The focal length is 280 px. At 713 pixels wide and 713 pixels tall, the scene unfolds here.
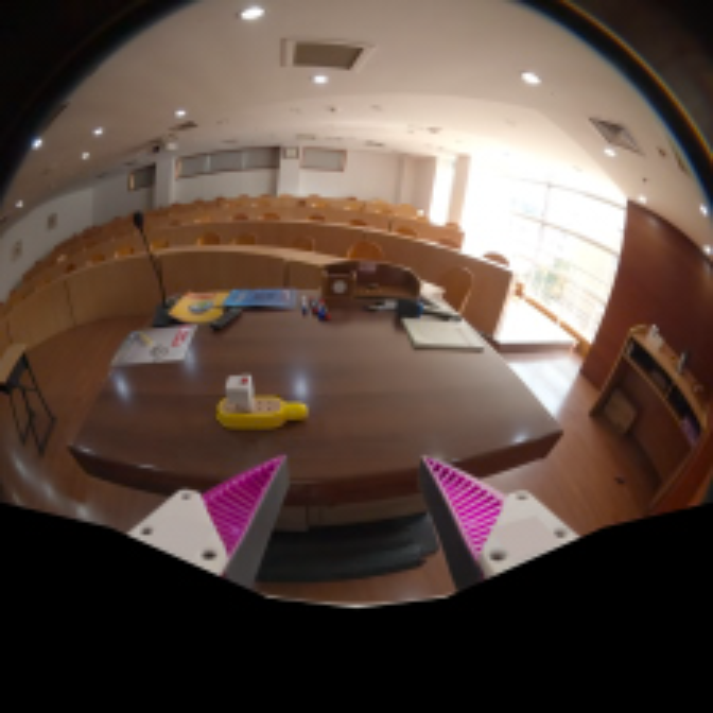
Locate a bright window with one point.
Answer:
(568,240)

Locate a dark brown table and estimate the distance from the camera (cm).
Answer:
[399,399], 63.3 cm

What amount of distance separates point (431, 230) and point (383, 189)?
12.871ft

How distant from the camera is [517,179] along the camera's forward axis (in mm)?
4084

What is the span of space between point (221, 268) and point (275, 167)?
5509mm

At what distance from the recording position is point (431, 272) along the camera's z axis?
297.4cm

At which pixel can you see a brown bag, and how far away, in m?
[374,288], 1.150 m

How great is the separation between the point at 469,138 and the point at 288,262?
336.4cm

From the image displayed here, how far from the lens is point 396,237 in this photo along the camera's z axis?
9.898 feet

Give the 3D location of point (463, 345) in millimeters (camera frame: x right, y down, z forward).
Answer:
(349, -33, 871)

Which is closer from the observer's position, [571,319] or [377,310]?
[377,310]

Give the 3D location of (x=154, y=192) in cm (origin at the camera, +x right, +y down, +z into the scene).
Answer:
(-582.0, -467.7, 520.7)

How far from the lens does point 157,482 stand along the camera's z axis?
383 millimetres

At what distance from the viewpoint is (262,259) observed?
229.2 centimetres

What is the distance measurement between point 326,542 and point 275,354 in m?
0.927

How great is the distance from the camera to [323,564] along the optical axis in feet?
3.154

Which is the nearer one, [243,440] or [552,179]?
[243,440]

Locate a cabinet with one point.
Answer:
(654, 399)

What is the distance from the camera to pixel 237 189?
238.10 inches

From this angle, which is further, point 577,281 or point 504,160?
point 504,160

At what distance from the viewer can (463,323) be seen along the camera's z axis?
1029mm
